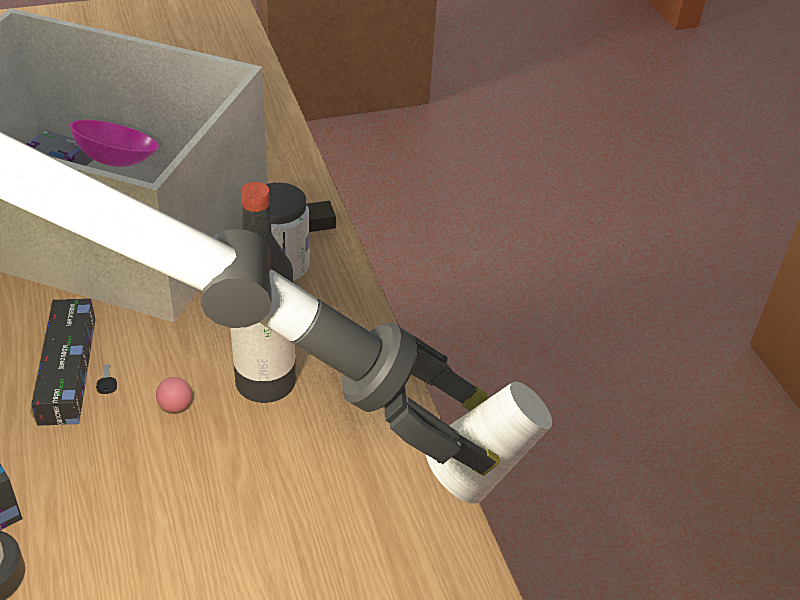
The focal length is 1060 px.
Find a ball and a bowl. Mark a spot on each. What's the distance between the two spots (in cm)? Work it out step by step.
Ball: at (173, 394), depth ≈ 126.2 cm
Bowl: at (114, 139), depth ≈ 151.3 cm
Difference across the image ≈ 36.9 cm
Depth difference = 151.3 - 126.2 = 25.1 cm
Straight-line distance = √(difference across the image² + depth difference²) = √(36.9² + 25.1²) = 44.6 cm
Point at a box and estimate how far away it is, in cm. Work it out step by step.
Position in the image: (64, 363)
Edge pixels: (41, 359), (87, 366)
Size in pixels = √((87 - 41)² + (366 - 359)²) = 47 px
Physical size ≈ 5.4 cm
Depth = focal length × physical size / size in pixels = 1060 × 5.4 / 47 = 121.8 cm
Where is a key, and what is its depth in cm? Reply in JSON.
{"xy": [106, 382], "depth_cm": 131.6}
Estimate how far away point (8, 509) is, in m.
1.146
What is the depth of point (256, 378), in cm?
127.8
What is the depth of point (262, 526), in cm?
117.8
